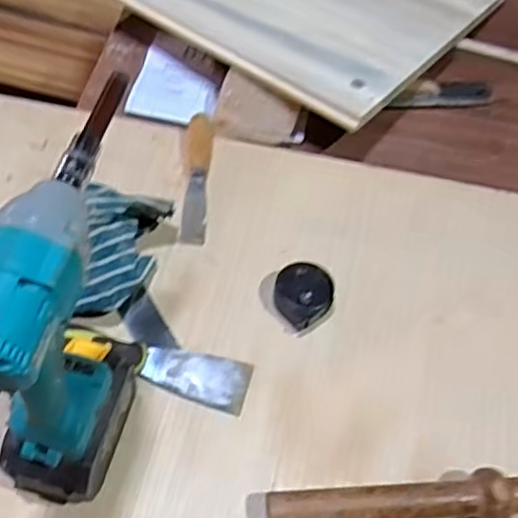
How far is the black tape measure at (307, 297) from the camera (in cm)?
62.2
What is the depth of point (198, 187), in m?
0.688
